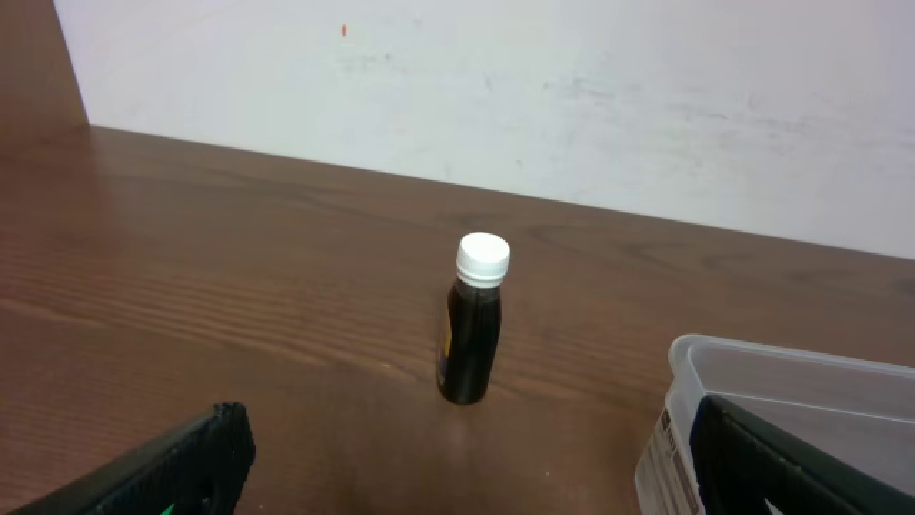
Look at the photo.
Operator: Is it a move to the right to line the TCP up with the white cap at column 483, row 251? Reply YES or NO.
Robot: YES
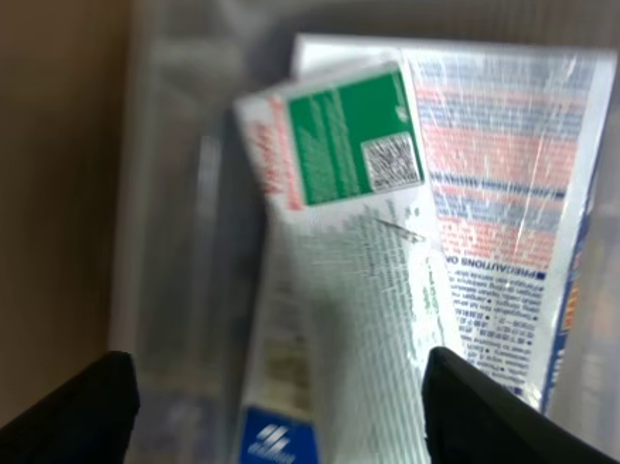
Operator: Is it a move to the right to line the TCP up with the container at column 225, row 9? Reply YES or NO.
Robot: NO
